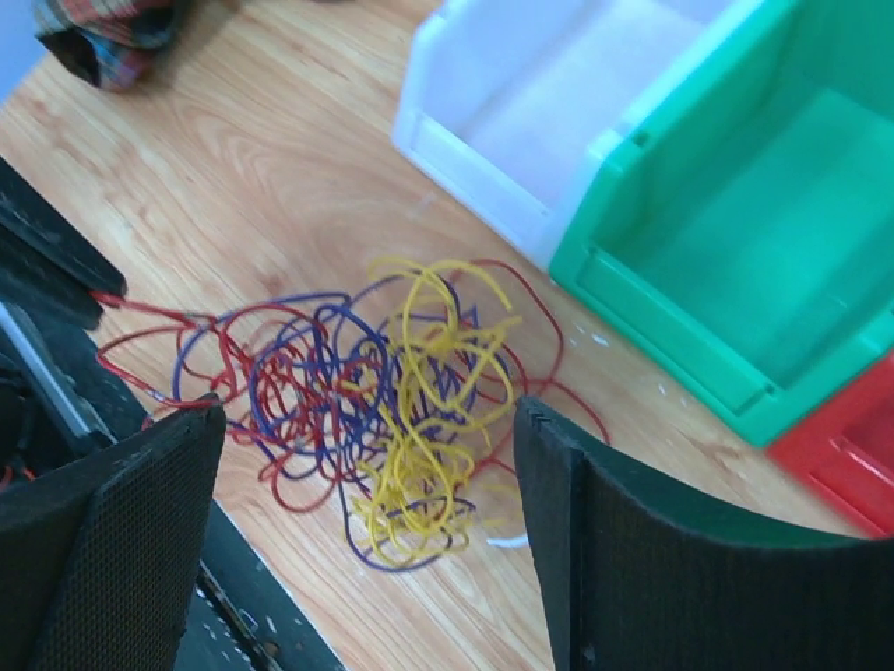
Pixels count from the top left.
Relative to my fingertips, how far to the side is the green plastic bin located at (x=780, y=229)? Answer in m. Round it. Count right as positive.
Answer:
+0.20
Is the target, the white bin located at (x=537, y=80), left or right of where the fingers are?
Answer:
right
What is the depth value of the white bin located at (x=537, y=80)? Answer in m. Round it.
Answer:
0.36
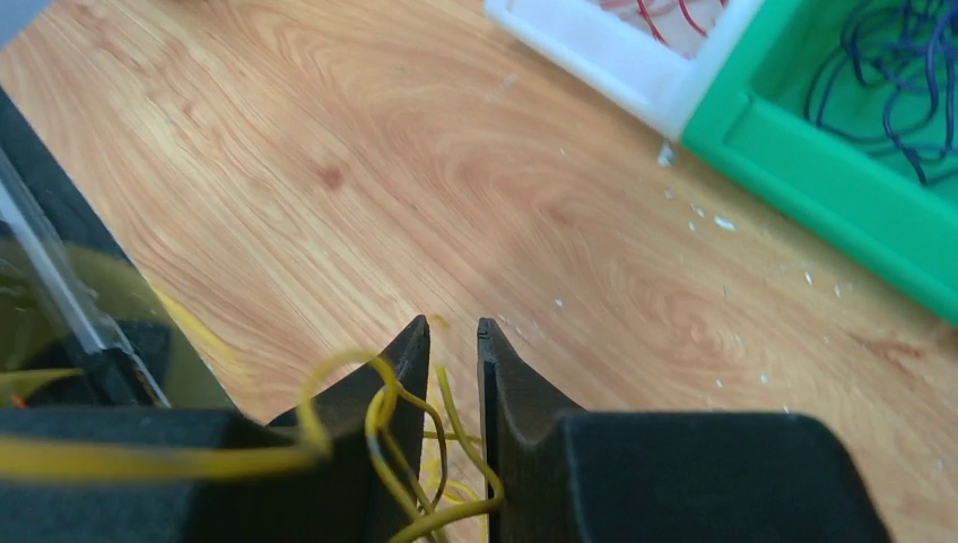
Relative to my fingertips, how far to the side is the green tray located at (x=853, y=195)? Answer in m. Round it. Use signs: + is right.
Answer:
+0.13
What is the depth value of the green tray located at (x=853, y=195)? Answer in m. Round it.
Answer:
0.16
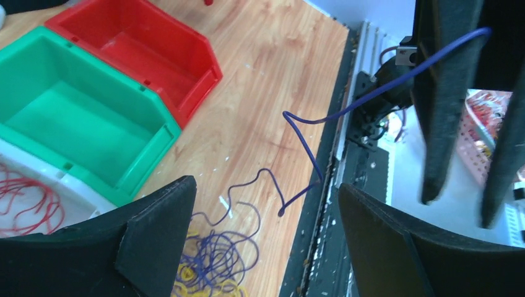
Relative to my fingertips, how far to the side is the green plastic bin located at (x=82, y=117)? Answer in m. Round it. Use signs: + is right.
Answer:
-0.24
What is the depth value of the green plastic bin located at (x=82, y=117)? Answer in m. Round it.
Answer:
0.34
